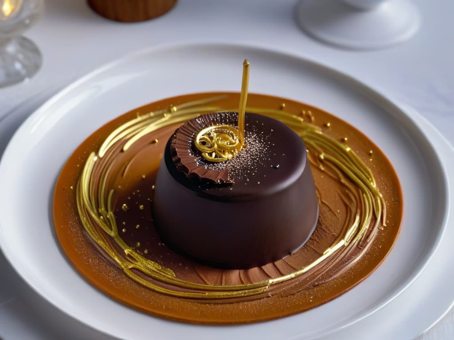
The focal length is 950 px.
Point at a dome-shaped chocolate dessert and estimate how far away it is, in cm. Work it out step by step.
Position in the image: (236, 195)
Opposite edges: (153, 199), (314, 189)
Apparent size = √((314 − 153)² + (199 − 189)²) = 161 px
Actual size ≈ 7.9 cm
Depth = focal length × actual size ÷ apparent size = 950 × 7.9 ÷ 161 = 46.6 cm
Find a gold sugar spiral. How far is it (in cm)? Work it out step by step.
Position in the image: (218, 143)
Opposite edges: (193, 143), (243, 143)
Apparent size = 243 − 193 = 50 px
Actual size ≈ 2.4 cm
Depth = focal length × actual size ÷ apparent size = 950 × 2.4 ÷ 50 = 45.6 cm
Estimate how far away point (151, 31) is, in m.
0.624
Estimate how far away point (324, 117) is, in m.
0.541
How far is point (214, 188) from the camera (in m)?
0.452
